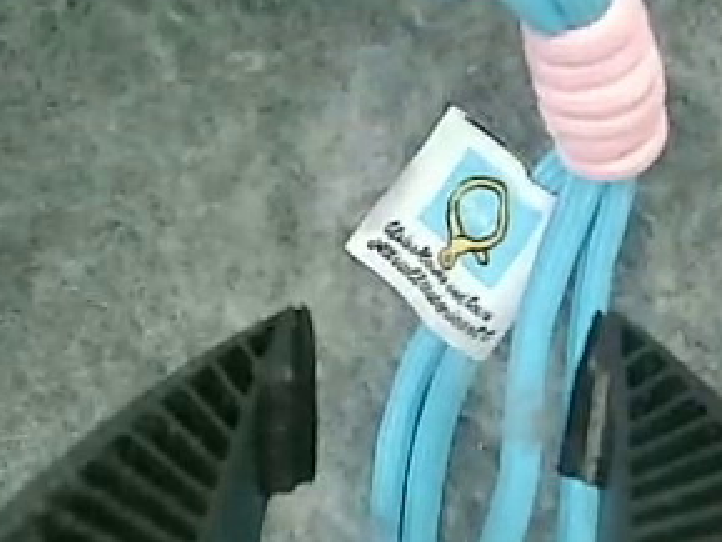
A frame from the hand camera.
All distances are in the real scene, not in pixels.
how far away is the point at x=78, y=285 from the point at x=136, y=191
=> About 18 millimetres
What's the depth to the point at x=143, y=473?
=> About 106 millimetres
How far apart are the point at x=685, y=280 and the point at x=143, y=473 in real space, point to point?
=> About 116 millimetres
From this vantage point, how far off is the point at x=91, y=133?
=> About 185 millimetres
Please verify whether the lens is less than 100 millimetres from the point at x=136, y=191. Answer yes or no.
=> No
